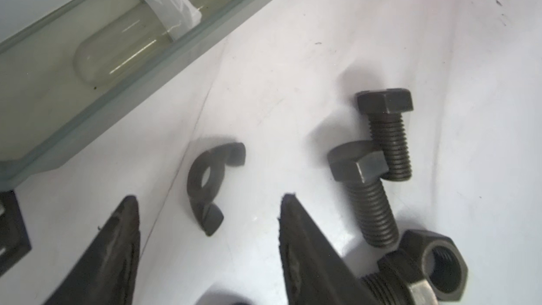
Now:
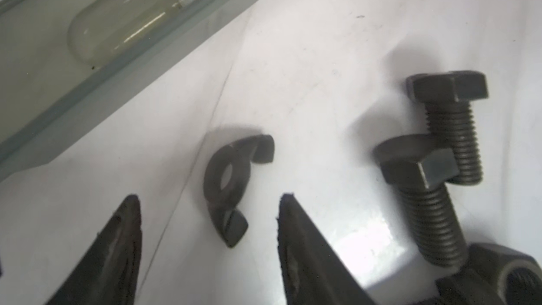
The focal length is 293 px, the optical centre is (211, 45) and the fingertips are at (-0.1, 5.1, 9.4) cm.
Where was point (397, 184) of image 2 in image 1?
[344, 181]
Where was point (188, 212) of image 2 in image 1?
[174, 207]
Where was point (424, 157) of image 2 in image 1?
[361, 158]
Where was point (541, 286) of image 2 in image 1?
[456, 260]
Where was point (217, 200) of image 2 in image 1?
[198, 196]
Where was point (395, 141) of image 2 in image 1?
[344, 146]
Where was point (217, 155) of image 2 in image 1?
[198, 160]
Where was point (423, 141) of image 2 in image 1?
[365, 145]
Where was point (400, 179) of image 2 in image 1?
[345, 177]
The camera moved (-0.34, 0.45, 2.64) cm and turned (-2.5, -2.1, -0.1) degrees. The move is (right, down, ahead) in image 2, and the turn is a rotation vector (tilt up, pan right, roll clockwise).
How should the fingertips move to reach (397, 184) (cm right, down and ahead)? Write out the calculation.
In image 1: (344, 181)
Lens distortion: small
With the camera's turn undone = (344, 181) rotated by (2.5, 2.1, 0.1) degrees = (354, 168)
Disparity in x = 354 - 397 = -43 px
Pixels from centre = 354 - 211 = 143 px
Depth = (focal length · move right - pixels from centre · move ahead) / disparity = (293 · (-0.34) - 143 · 2.64) / (-43) = (-99.62 - 377.52) / (-43) = -477.14 / (-43) = 11.1 cm
Right of the camera ≈ 7.1 cm
Down from the camera ≈ 4.9 cm
From the fingertips = (right, down, depth) - fingertips = (7.1, 4.9, 11.1) - (-0.1, 5.1, 9.4) = (7.2, -0.2, 1.7) cm
Between the fingers? no
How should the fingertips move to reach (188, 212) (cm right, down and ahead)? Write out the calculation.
In image 1: (174, 207)
Lens distortion: small
With the camera's turn undone = (174, 207) rotated by (2.5, 2.1, 0.1) degrees = (185, 190)
Disparity in y = 190 - 212 = -22 px
Pixels from centre = 190 - 45 = 145 px
Depth = (focal length · move down - pixels from centre · move ahead) / disparity = (293 · 0.45 - 145 · 2.64) / (-22) = (131.85 - 382.8) / (-22) = -250.95 / (-22) = 11.4 cm
Right of the camera ≈ -0.9 cm
Down from the camera ≈ 6.1 cm
From the fingertips = (right, down, depth) - fingertips = (-0.9, 6.1, 11.4) - (-0.1, 5.1, 9.4) = (-0.8, 1.0, 2.0) cm
Between the fingers? maybe
